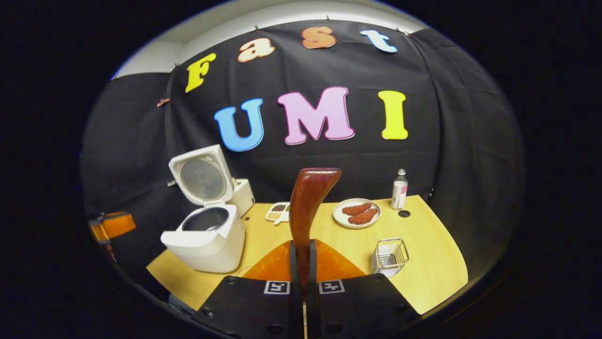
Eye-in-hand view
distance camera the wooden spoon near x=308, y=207 0.102 meters
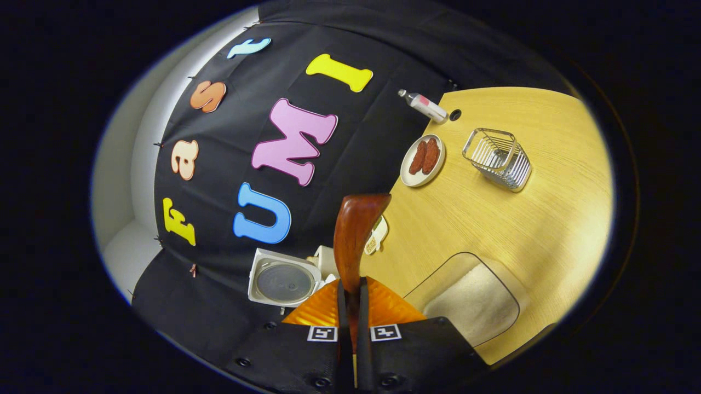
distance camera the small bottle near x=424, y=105 0.431 meters
